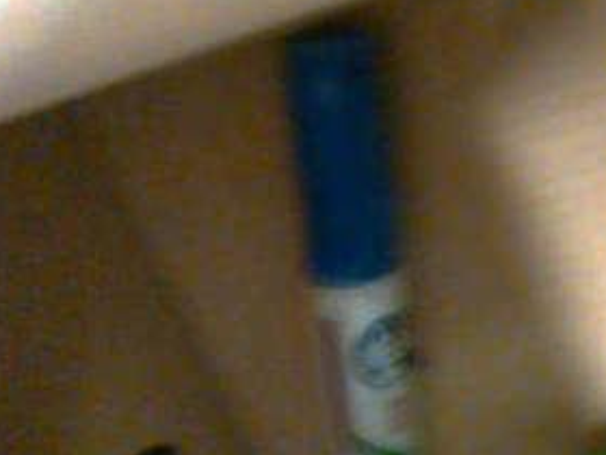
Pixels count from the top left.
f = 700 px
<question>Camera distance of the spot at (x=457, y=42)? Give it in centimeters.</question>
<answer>Depth: 10.9 cm.</answer>
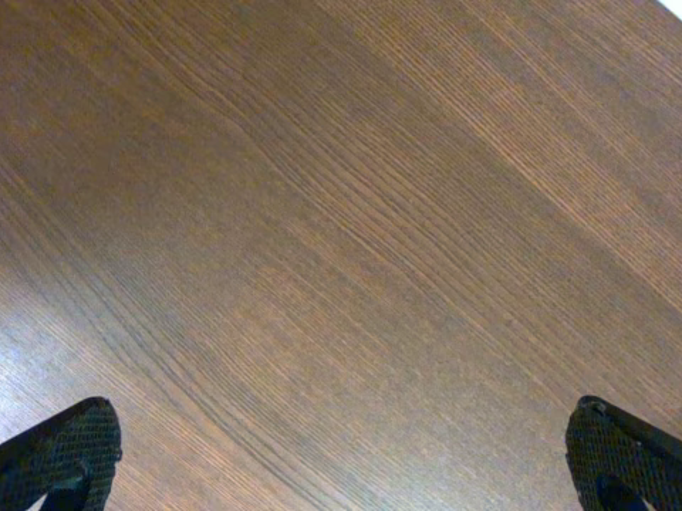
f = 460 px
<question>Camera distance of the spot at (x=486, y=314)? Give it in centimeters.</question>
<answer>Depth: 31.6 cm.</answer>
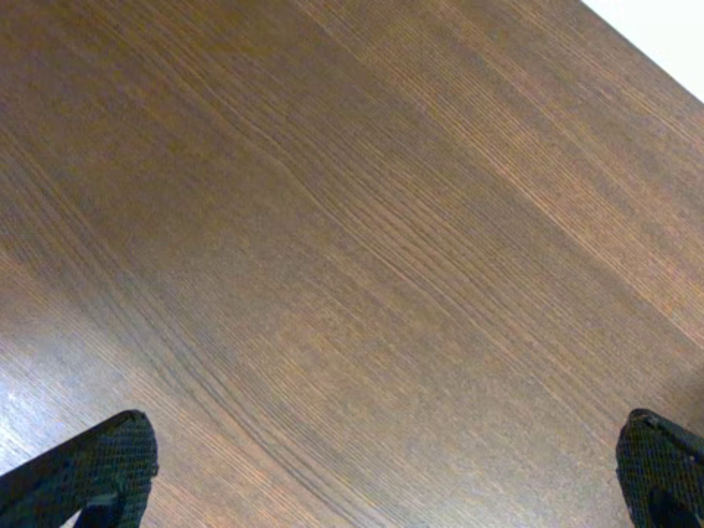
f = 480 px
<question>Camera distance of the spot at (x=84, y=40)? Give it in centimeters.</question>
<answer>Depth: 37.4 cm.</answer>
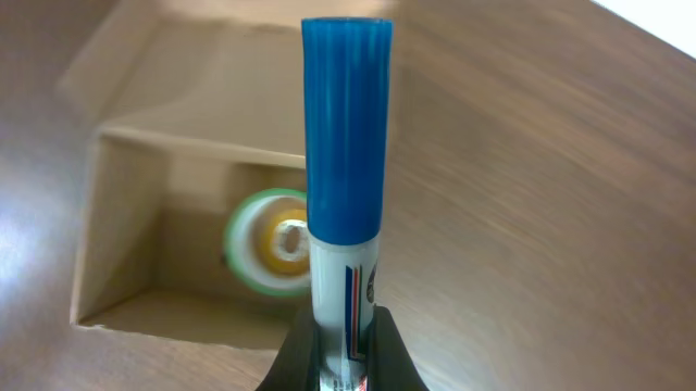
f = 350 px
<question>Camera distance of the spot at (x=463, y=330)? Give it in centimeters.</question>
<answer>Depth: 33.9 cm.</answer>
